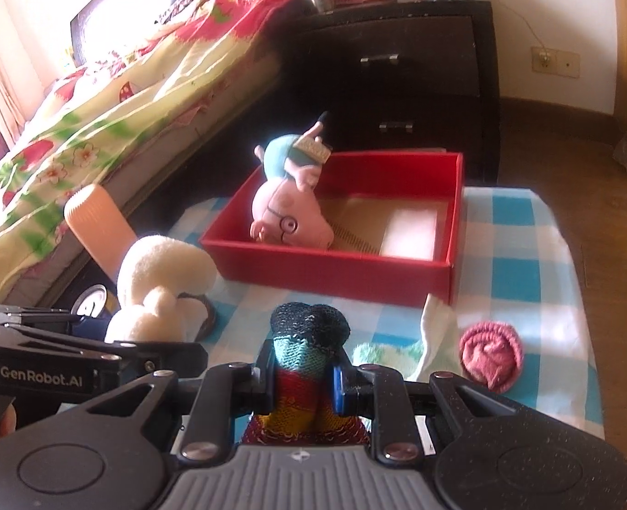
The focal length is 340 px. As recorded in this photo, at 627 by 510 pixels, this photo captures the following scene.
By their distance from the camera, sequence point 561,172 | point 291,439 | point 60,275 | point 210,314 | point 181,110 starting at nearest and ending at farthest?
point 291,439
point 210,314
point 60,275
point 181,110
point 561,172

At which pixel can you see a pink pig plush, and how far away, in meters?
[288,218], 0.394 meters

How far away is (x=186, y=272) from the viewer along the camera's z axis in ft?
0.572

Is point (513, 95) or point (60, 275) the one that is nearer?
point (60, 275)

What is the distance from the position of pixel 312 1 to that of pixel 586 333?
954 mm

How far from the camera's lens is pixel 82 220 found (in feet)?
0.994

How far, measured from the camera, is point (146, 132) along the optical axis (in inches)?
20.38

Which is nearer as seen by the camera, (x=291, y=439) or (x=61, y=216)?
(x=291, y=439)

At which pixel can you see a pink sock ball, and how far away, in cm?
[490, 358], 23.0 cm

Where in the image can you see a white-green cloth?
(417, 346)

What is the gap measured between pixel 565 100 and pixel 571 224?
0.537 m

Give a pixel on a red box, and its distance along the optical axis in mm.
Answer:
(325, 273), 345 mm

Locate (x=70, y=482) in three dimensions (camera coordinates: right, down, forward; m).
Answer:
(-0.040, 0.038, 0.036)

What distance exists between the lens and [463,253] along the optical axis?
0.362 metres

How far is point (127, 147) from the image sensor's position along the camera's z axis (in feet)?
1.596

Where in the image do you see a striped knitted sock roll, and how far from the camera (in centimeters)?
(309, 333), 11.3 centimeters

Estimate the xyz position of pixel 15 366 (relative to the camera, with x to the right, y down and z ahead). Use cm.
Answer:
(-10.0, 3.6, 7.7)

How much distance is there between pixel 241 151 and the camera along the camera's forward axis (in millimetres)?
754

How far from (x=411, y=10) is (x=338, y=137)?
17.04 inches

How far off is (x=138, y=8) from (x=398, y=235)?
62.52 inches

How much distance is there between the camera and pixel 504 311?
29.7 cm

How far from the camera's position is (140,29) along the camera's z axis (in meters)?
1.075
